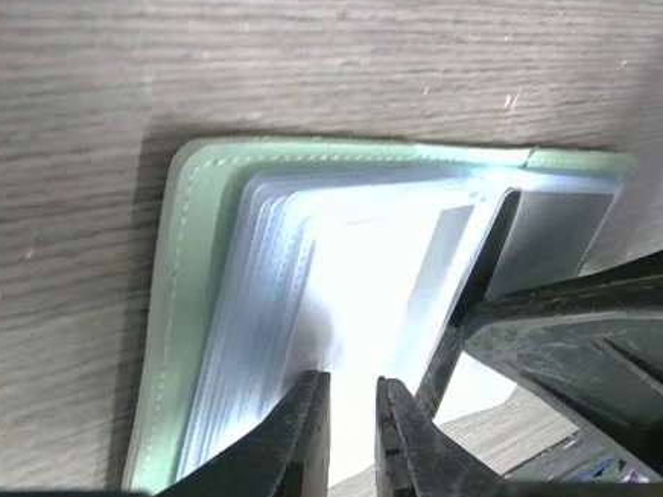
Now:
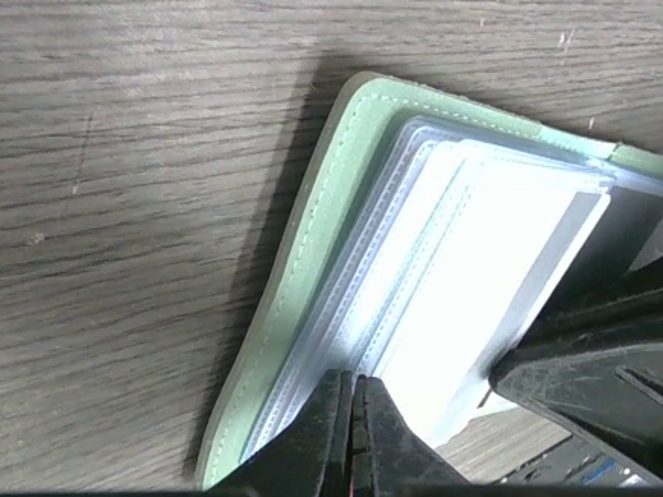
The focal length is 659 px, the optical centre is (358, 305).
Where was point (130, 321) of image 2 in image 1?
[84, 367]
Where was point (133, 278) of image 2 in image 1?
[86, 329]
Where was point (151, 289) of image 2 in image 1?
[104, 338]
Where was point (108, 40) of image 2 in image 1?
[60, 124]
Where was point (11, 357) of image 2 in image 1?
out of view
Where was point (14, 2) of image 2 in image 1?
out of view
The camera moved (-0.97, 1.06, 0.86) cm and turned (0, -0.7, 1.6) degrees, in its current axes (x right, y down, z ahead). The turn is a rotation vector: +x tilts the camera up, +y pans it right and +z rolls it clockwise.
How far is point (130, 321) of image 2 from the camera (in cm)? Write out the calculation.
Match in image 1: (84, 367)
Lens distortion: small
Corrected for the turn = (84, 367) rotated by (0, 0.7, -1.6) degrees = (95, 374)
Disparity in y = 374 - 321 = 53 px
Pixels from centre = 374 - 305 = 69 px
Depth = (focal length * move down - pixels from centre * move ahead) / disparity = (659 * 1.06 - 69 * 0.86) / 53 = (698.54 - 59.34) / 53 = 639.2 / 53 = 12.1 cm
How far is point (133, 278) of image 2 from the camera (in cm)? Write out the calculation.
Match in image 1: (86, 329)
Lens distortion: small
Corrected for the turn = (86, 329) rotated by (0, 0.7, -1.6) degrees = (96, 336)
Disparity in y = 336 - 278 = 58 px
Pixels from centre = 336 - 305 = 31 px
Depth = (focal length * move down - pixels from centre * move ahead) / disparity = (659 * 1.06 - 31 * 0.86) / 58 = (698.54 - 26.66) / 58 = 671.88 / 58 = 11.6 cm
